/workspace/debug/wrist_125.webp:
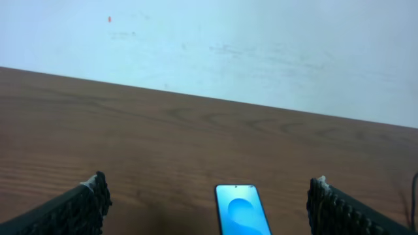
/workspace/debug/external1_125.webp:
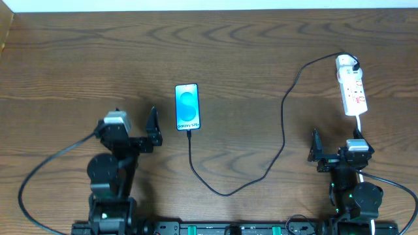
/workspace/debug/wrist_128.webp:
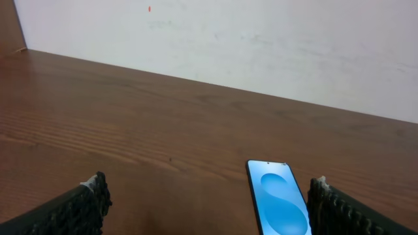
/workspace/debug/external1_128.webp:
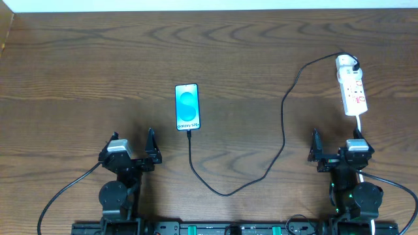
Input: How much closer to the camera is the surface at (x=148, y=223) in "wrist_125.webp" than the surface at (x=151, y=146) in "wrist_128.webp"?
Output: 55mm
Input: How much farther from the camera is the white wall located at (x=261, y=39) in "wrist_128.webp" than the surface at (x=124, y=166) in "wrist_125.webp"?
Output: 176mm
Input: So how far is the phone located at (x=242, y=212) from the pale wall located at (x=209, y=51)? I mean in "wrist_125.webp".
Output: around 380mm
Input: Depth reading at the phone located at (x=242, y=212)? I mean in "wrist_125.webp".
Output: around 329mm
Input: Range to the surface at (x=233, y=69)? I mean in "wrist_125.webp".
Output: around 566mm
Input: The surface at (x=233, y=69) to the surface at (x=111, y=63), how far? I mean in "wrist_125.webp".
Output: around 318mm
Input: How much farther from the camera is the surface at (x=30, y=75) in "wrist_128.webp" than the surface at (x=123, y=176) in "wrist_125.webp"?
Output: 126mm
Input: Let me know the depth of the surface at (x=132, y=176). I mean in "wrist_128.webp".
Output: around 294mm
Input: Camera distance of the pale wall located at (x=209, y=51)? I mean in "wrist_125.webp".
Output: around 537mm
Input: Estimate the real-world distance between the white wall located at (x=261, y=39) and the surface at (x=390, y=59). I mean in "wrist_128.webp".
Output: around 344mm
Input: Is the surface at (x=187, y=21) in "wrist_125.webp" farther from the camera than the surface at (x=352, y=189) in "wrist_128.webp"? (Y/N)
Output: Y
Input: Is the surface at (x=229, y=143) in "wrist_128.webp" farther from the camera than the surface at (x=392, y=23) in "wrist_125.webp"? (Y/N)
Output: N
